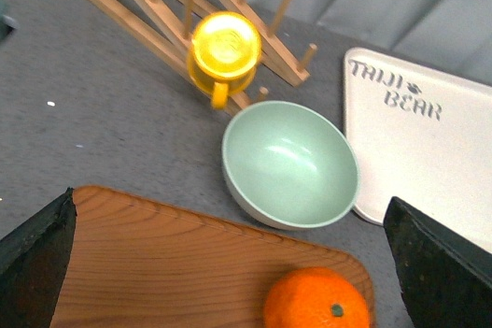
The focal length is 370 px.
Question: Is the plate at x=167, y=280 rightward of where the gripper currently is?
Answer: no

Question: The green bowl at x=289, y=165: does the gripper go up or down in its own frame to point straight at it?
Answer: Down.

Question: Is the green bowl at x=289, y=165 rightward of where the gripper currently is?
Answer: yes

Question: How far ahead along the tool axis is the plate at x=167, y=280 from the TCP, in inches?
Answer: About 5.4in.

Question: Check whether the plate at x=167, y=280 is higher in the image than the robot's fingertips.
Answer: No.

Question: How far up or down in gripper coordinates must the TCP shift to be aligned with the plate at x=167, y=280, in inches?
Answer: Down: 7.7in.

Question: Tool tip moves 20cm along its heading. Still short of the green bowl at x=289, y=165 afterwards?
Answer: yes

